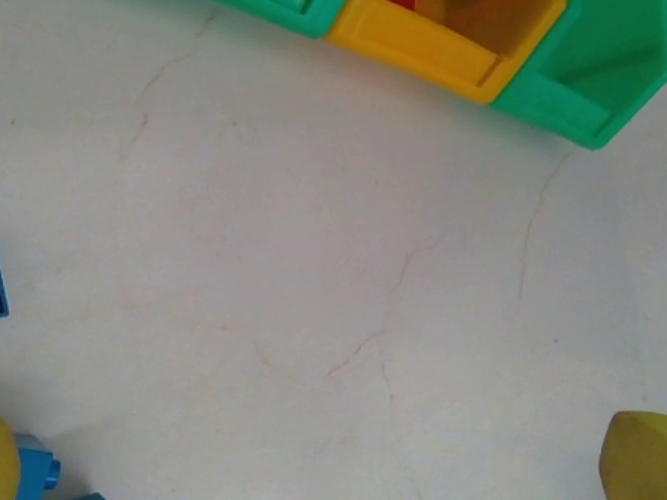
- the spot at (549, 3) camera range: 30.9 cm.
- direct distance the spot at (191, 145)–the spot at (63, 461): 13.9 cm.
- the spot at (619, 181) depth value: 49.2 cm.
